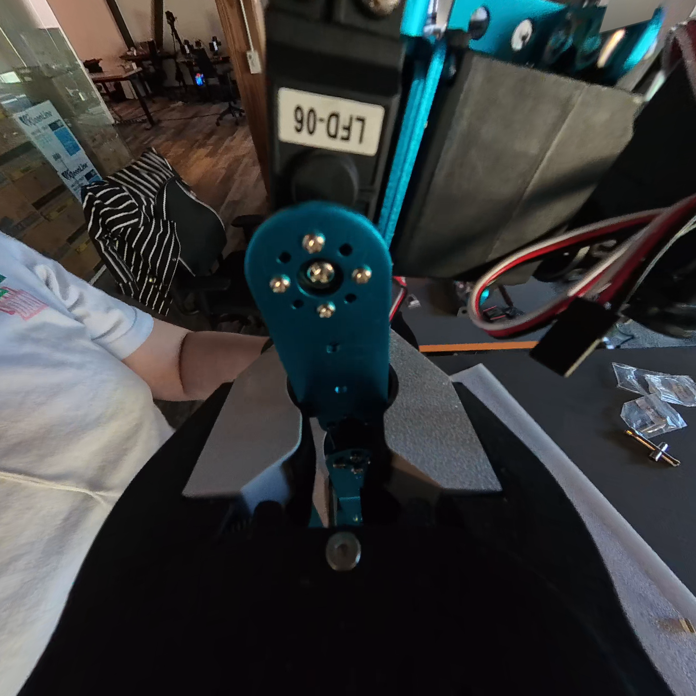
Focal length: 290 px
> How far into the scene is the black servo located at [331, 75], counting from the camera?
It's 0.044 meters away.
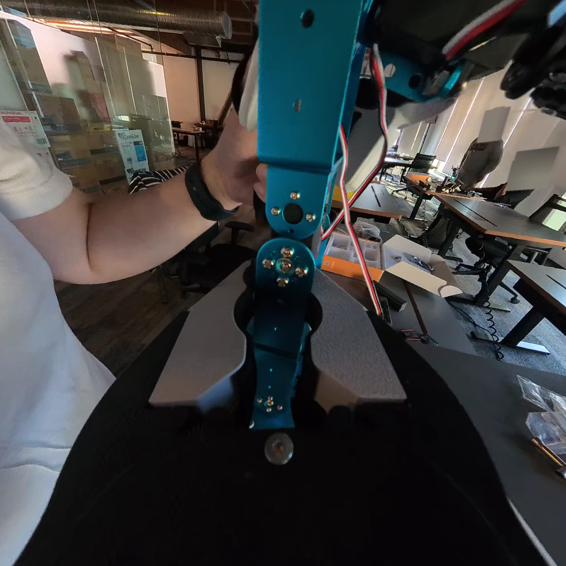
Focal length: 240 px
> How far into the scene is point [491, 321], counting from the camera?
It's 2.162 meters away.
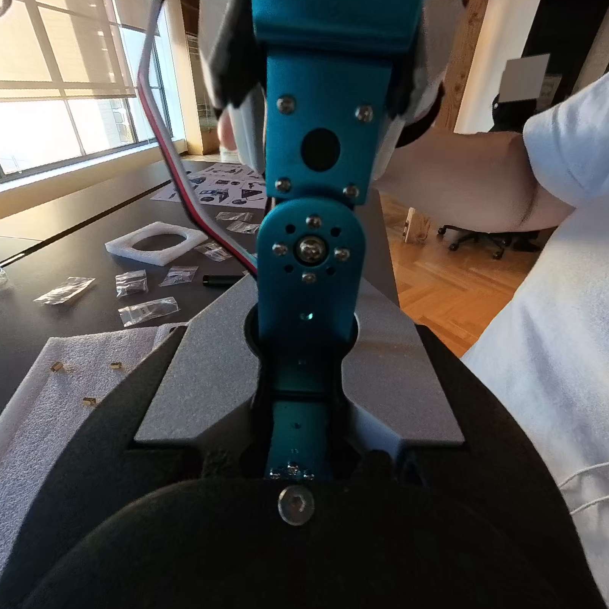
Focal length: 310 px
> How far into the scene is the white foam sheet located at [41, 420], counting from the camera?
It's 0.256 meters away.
